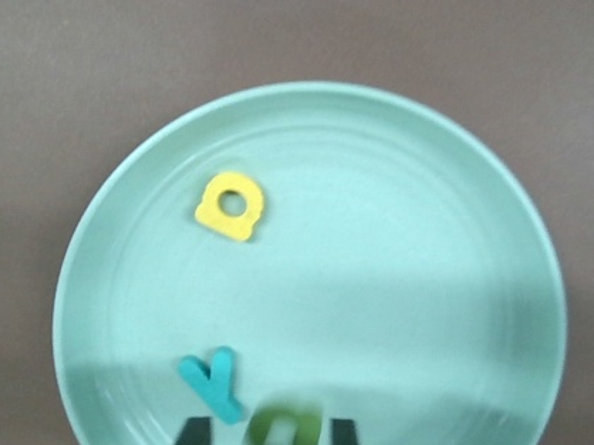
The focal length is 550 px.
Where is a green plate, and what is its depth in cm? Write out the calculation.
Pixel: (392, 296)
Edges: (72, 422), (539, 218)
Apparent size = sqrt((539 - 72)**2 + (422 - 218)**2) = 510 px
Physical size ~ 19.6 cm
Distance = focal length * physical size / apparent size = 550 * 19.6 / 510 = 21.1 cm
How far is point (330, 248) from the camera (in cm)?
22.7
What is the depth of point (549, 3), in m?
0.223
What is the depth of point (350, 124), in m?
0.212
